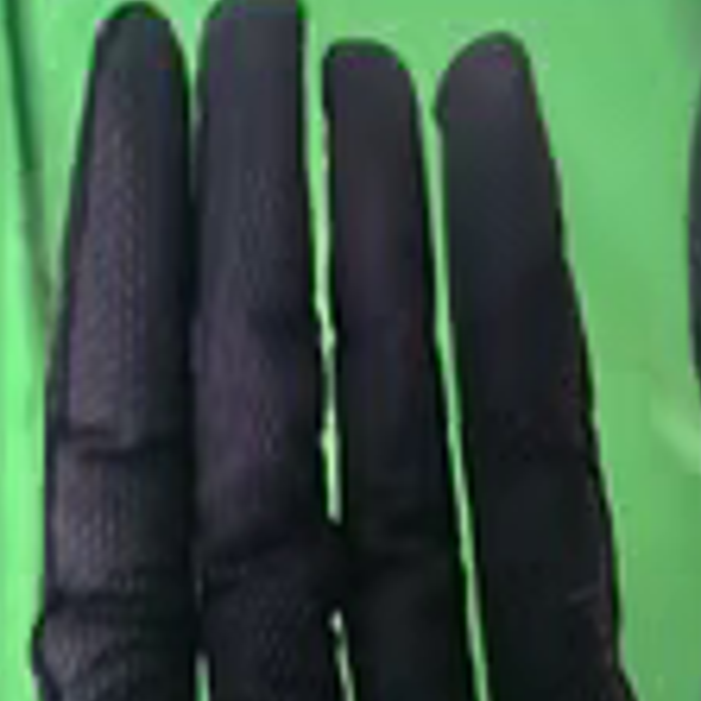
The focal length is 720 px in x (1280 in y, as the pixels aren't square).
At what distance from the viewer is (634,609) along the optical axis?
1302 millimetres

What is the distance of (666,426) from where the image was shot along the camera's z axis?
4.194 ft

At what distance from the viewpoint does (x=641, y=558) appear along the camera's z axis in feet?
4.249

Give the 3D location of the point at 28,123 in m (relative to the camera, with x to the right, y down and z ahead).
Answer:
(-0.527, -0.209, 1.167)

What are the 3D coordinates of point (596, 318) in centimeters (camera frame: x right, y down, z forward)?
(43.3, -3.1, 125.4)

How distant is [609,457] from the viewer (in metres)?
1.277

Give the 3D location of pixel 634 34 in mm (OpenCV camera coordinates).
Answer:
(485, -303, 1215)

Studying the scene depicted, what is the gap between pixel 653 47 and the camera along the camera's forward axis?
3.992 ft

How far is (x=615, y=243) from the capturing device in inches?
48.93

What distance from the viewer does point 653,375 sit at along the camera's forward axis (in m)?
1.264

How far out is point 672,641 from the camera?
131.0 centimetres

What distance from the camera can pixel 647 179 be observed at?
1234 millimetres
